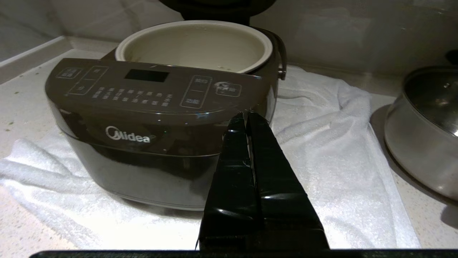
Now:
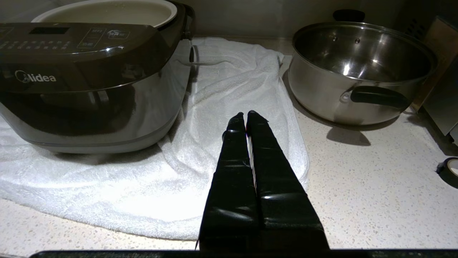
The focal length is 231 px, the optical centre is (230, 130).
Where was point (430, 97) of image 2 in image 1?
out of view
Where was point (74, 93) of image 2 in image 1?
[166, 156]
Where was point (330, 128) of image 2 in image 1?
[444, 206]
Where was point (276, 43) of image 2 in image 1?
[361, 79]
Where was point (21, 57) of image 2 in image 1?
[117, 113]
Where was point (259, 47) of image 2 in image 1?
[342, 83]
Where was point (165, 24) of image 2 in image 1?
[261, 65]
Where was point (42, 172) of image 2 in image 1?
[106, 215]
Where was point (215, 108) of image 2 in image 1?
[294, 157]
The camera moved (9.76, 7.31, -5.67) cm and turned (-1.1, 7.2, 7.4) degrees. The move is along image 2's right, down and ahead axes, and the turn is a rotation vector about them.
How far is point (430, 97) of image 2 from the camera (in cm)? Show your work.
Match in image 1: out of view, so can't triangulate
Estimated depth ≈ 44.9 cm
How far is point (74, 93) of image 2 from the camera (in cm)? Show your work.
Match in image 1: (166, 156)
Lens distortion: small
Corrected for the turn = (166, 156) rotated by (1.1, -7.2, -7.4) degrees = (138, 163)
Parallax in y = 163 - 93 = 70 px
Pixels from centre = 163 - 130 = 33 px
Depth = (focal length × move down - pixels from centre × move ahead) / parallax = (231 × 7.31 - 33 × (-5.67)) / 70 = (1688.61 - (-187.11)) / 70 = 1875.72 / 70 = 26.8 cm
